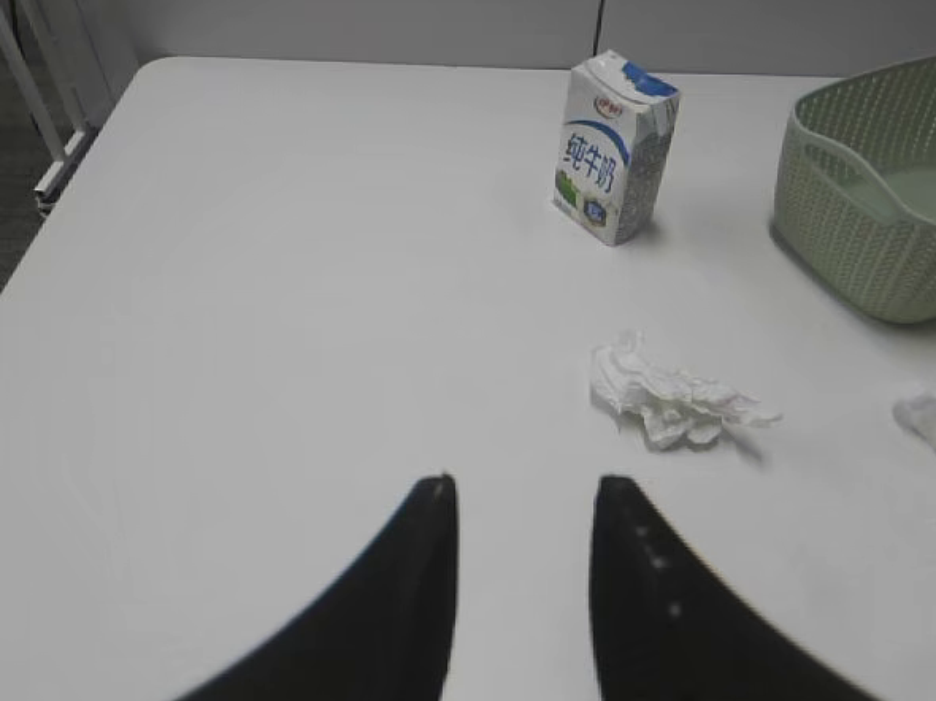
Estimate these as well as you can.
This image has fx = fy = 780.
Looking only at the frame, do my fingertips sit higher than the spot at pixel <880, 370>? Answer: No.
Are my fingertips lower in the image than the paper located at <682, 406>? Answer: Yes.
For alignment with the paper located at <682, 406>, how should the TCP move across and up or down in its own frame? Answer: It's 8.5 cm to the right and 10.7 cm down.
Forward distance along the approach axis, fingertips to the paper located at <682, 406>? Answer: I'd say 25.3 cm.
